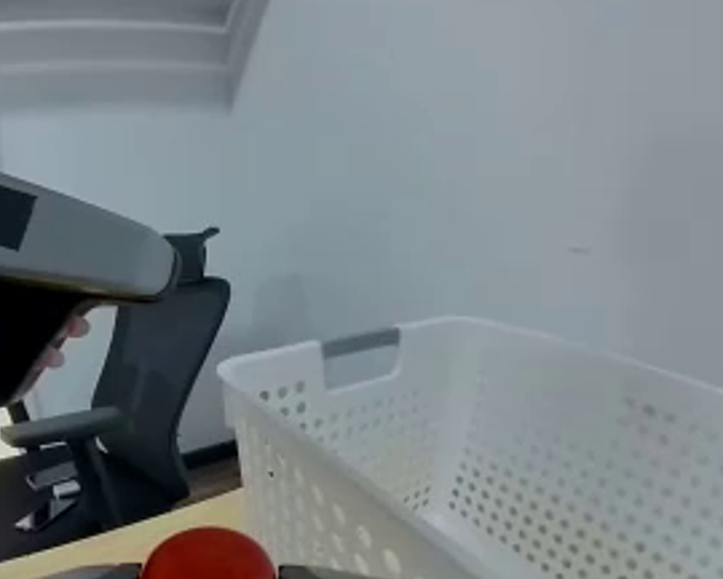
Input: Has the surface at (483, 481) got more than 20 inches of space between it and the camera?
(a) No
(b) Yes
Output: (a) No
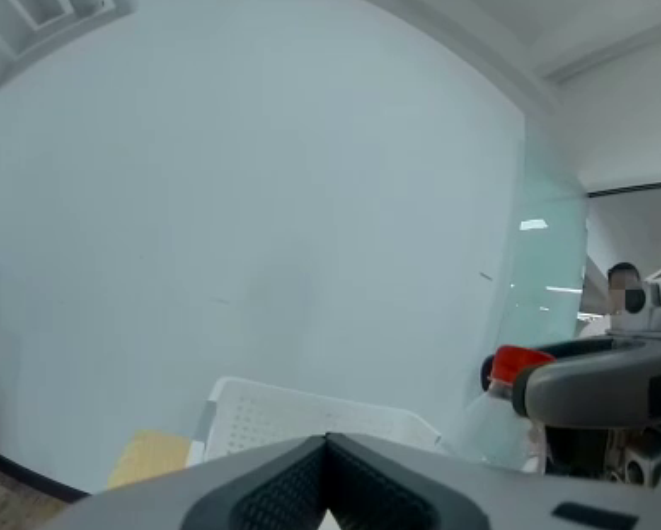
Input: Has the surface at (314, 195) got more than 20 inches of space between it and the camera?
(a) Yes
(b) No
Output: (a) Yes
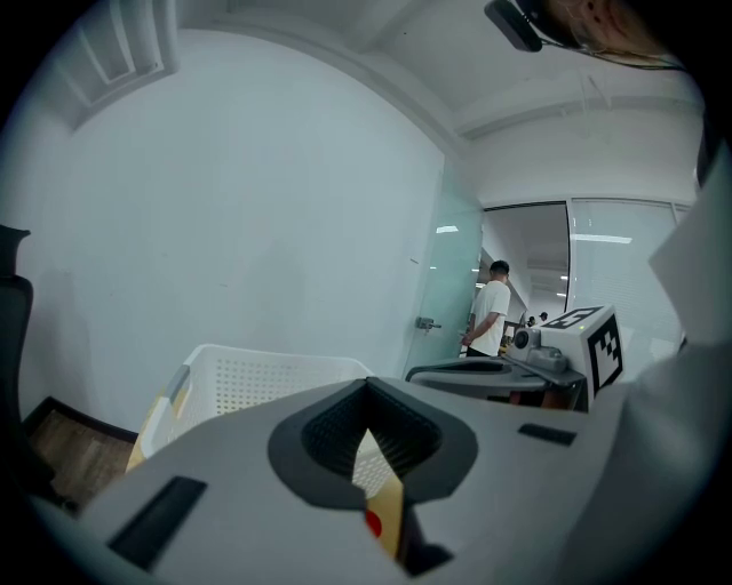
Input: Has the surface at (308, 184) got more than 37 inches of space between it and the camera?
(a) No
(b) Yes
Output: (a) No
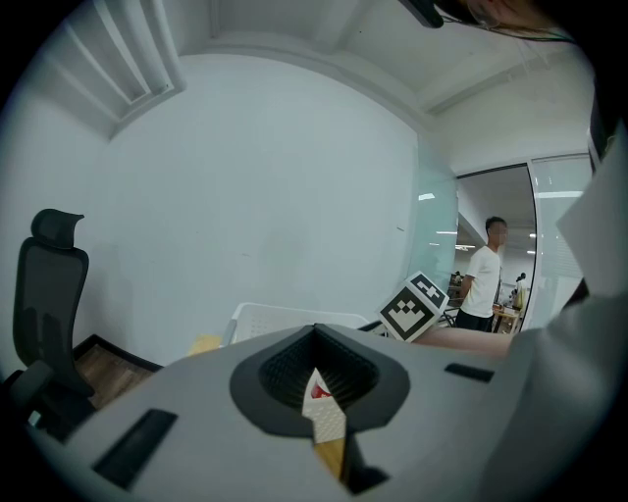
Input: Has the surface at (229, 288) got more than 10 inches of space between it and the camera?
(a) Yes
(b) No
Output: (a) Yes
